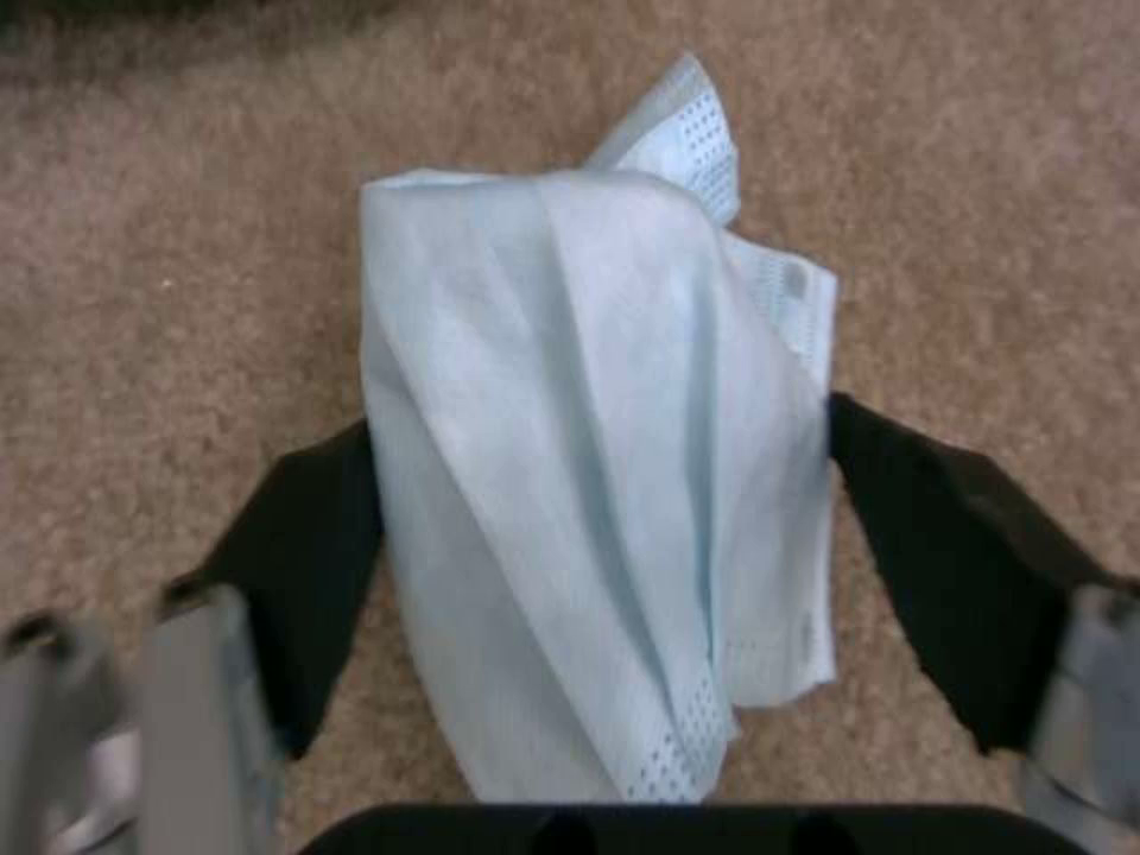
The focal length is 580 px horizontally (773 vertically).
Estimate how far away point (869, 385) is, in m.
0.137
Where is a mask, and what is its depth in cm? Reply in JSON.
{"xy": [548, 488], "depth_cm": 9.8}
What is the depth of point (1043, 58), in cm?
16.4
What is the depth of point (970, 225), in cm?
15.0
